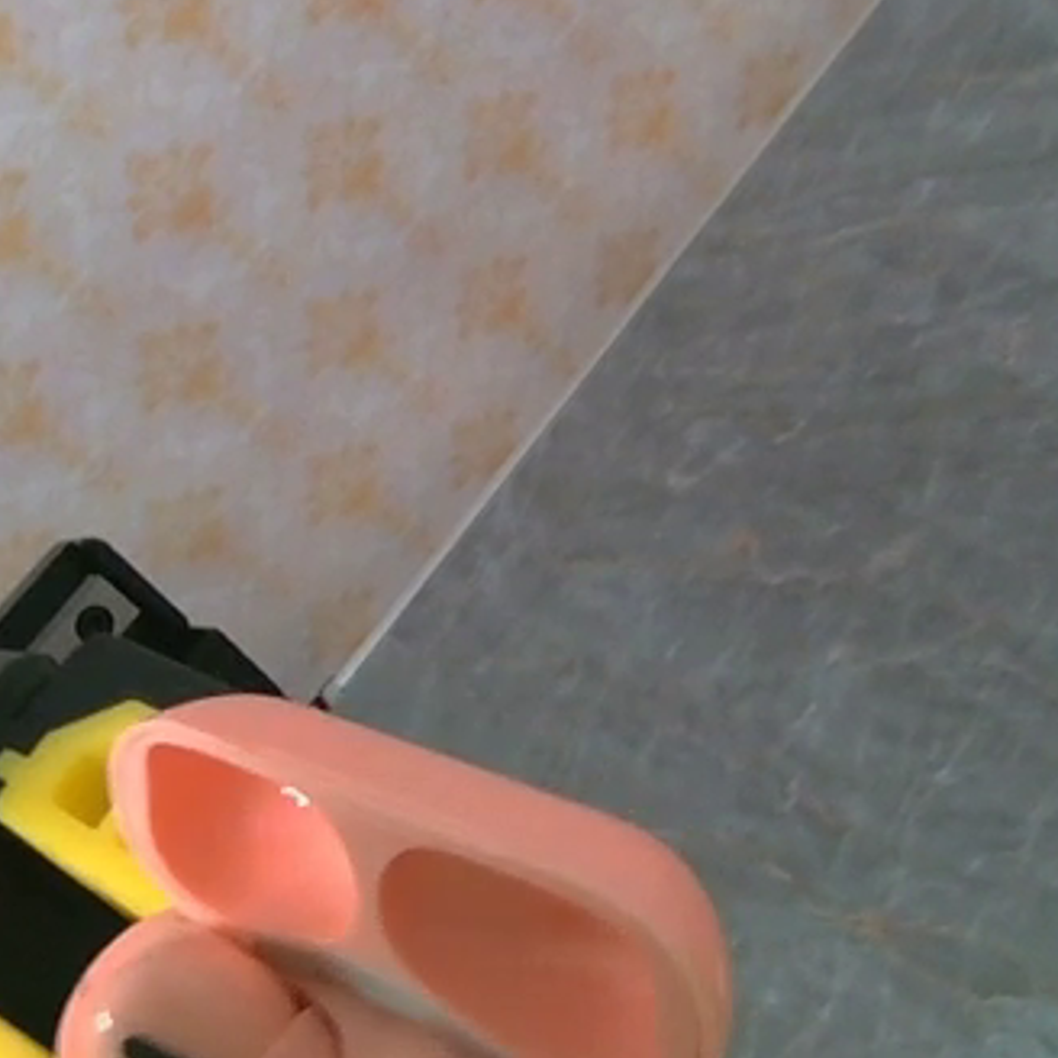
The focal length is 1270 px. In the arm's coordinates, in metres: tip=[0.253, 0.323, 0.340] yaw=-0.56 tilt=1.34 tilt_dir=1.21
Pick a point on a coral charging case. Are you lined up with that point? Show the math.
Coral charging case: pixel (449, 911)
Going straight down, the gripper lands at: (522, 957)
Gap right in the image ≈ -0.005 m
Gap up in the image ≈ 0.004 m
Image right, in the arm's axes = (cos(yaw), sin(yaw)) = (cos(-0.56), sin(-0.56)) = (0.847, -0.531)
Image up, in the arm's axes = (-sin(yaw), cos(yaw)) = (0.531, 0.847)
Move = gap right * image right + gap up * image up = -0.005 * (0.847, -0.531) + 0.004 * (0.531, 0.847) = (-0.002, 0.006) m
Target = tip + move = (0.253, 0.323) + (-0.002, 0.006) = (0.251, 0.329) m
Distance to move = sqrt((-0.002)^2 + 0.006^2) = 0.006 m
Lined up (within 0.02 m)? 0.006 < 0.02, so yes
